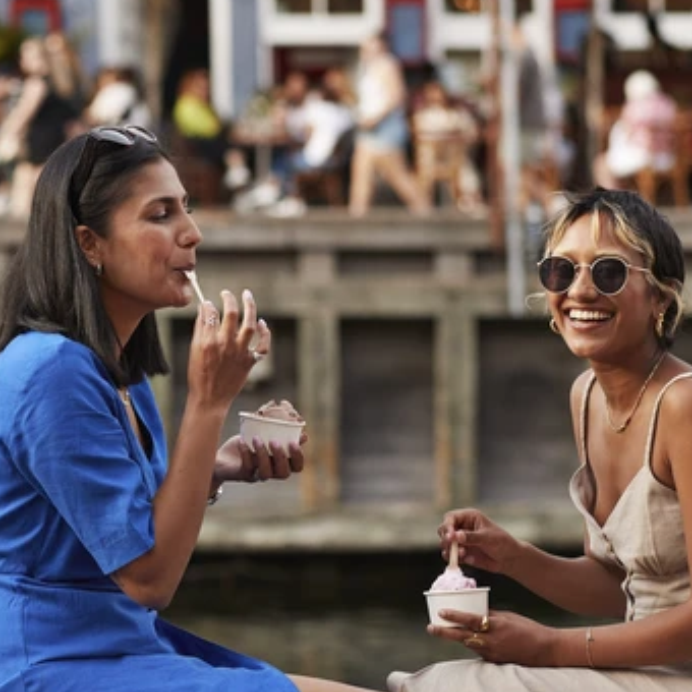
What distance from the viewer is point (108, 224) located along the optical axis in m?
4.78

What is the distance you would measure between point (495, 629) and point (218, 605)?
368 inches

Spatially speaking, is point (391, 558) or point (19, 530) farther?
point (391, 558)

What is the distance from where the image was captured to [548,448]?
15.0 metres

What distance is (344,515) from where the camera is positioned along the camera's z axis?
14.5 metres

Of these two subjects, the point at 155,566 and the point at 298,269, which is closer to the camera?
the point at 155,566

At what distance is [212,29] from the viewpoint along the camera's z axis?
2577cm

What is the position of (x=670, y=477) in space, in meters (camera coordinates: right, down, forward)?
(0.63, 0.26, 4.91)

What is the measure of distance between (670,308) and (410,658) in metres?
7.77

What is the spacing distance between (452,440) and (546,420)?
625 mm

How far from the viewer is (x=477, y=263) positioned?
1527 cm

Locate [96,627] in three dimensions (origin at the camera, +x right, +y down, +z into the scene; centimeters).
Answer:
(-46, 52, 466)

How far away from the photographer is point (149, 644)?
186 inches

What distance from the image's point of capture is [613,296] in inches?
193

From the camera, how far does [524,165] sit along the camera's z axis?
16.6 meters

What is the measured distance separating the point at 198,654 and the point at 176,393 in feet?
32.1

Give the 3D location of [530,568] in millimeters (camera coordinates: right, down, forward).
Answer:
(375, 454, 5137)

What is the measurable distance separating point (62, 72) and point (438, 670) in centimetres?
1168

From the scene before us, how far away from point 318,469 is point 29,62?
3466 mm

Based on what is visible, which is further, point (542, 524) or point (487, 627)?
point (542, 524)

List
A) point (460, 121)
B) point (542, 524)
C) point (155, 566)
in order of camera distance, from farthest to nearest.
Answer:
point (460, 121) > point (542, 524) > point (155, 566)

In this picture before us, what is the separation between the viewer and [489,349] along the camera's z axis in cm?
1494

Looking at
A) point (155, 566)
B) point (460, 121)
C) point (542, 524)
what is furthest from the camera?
point (460, 121)
